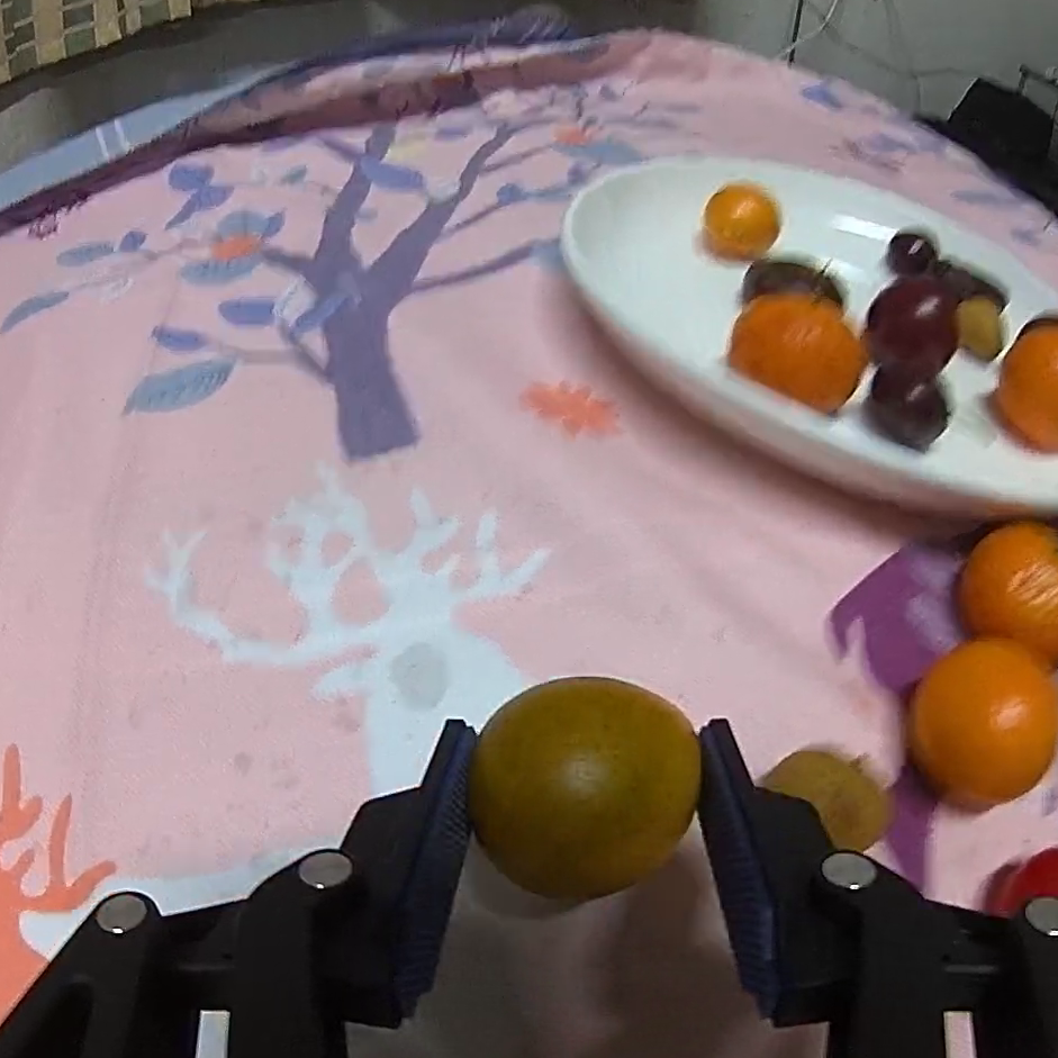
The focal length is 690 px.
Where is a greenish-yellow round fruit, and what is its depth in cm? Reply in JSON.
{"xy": [586, 787], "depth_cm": 10.0}
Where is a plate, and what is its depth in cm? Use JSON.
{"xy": [651, 281], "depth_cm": 26.1}
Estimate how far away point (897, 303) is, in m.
0.222
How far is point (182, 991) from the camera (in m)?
0.062
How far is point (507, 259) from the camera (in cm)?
28.1
